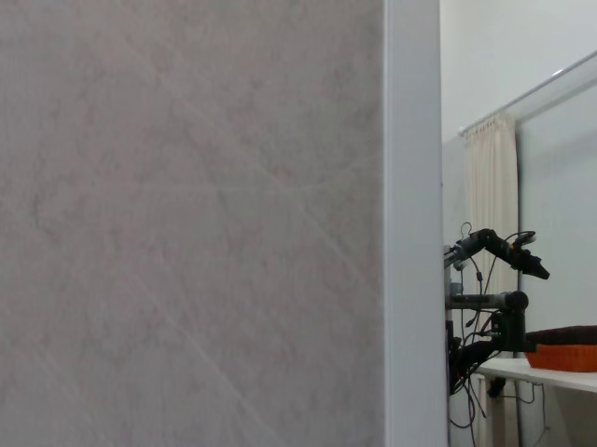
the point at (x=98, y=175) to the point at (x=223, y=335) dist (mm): 175
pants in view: no
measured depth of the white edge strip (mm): 534
